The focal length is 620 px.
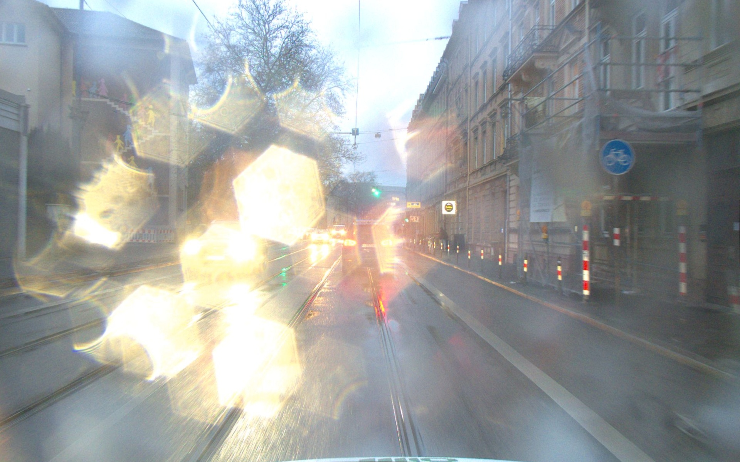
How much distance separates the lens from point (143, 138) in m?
44.5

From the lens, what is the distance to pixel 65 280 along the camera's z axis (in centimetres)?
1605

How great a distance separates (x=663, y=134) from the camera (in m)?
12.5

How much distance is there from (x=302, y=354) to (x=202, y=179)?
3442 cm

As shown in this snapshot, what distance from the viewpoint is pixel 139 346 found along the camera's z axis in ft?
25.0

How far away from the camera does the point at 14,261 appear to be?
23059 millimetres

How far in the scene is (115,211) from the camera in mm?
44055

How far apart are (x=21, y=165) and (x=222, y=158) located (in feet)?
51.6

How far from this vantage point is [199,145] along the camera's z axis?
4296 centimetres

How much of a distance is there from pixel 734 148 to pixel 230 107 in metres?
31.4

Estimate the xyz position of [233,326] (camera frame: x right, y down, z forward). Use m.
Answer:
(-2.11, 1.41, 9.21)

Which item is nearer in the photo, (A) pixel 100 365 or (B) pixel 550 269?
(A) pixel 100 365

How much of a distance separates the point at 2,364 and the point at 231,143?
32.7 m

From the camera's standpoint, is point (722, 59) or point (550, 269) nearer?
point (722, 59)

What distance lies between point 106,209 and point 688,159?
4133cm

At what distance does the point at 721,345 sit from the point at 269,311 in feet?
30.0

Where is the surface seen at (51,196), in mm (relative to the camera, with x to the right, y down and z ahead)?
(-14837, -1333, 28406)

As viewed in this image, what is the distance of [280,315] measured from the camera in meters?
10.7

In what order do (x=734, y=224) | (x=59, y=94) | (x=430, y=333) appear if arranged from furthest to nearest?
(x=59, y=94) → (x=734, y=224) → (x=430, y=333)

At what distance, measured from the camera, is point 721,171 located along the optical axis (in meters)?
12.8

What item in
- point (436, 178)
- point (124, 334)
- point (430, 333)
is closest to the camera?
point (124, 334)

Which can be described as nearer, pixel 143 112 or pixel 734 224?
pixel 734 224

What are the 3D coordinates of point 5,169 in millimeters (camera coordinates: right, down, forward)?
(-13478, -2008, 22626)
